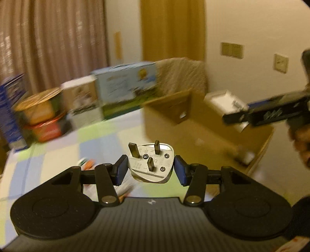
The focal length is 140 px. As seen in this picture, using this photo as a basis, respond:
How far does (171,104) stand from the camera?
0.476 metres

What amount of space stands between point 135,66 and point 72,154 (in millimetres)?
412

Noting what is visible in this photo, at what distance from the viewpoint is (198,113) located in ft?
1.697

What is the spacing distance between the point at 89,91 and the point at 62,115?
0.138 meters

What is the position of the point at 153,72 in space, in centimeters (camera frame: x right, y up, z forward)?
(0.6, 22.3, 61.1)

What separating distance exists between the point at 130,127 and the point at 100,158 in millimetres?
181

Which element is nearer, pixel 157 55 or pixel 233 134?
pixel 233 134

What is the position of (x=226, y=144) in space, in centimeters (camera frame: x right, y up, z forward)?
(24.5, -7.3, 42.9)

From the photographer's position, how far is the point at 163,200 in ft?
0.200

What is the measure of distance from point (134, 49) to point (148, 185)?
28.85 inches

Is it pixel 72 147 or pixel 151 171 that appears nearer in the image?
pixel 151 171

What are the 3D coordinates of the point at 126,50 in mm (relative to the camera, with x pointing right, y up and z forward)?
(-166, 475, 865)

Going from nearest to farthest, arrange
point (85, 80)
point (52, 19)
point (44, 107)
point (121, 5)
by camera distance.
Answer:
point (44, 107), point (85, 80), point (121, 5), point (52, 19)

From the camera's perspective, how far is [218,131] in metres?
0.462

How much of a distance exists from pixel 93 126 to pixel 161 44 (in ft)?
1.834

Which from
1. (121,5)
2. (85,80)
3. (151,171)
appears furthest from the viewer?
(121,5)

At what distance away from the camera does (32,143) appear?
44.3 centimetres

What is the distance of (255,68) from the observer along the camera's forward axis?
2.032 ft

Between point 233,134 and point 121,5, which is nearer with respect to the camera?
point 233,134

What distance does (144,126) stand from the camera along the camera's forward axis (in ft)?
1.487

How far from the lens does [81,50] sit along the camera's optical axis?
112.9cm

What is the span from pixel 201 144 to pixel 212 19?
91.9 cm

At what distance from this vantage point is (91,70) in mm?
1307
